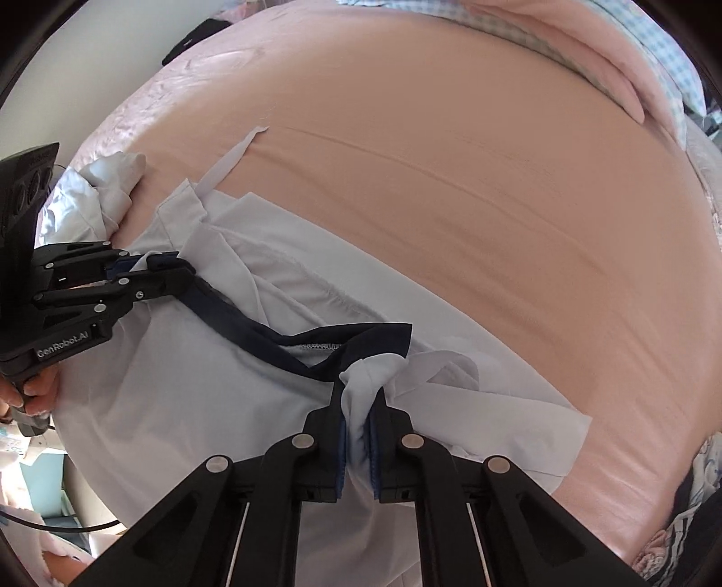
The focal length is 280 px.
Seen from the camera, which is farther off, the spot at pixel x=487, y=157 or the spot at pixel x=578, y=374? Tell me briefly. Looks like the spot at pixel x=487, y=157.
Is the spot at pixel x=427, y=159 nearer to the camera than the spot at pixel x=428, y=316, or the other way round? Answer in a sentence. The spot at pixel x=428, y=316 is nearer.
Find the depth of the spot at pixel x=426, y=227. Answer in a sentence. I'd estimate 17.4 cm.
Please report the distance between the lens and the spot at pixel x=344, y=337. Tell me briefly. Approximately 14.1 cm.
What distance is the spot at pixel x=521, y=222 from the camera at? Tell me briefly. Somewhere near 16.8 cm.
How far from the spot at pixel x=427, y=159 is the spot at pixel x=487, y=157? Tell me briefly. ~5.4 cm
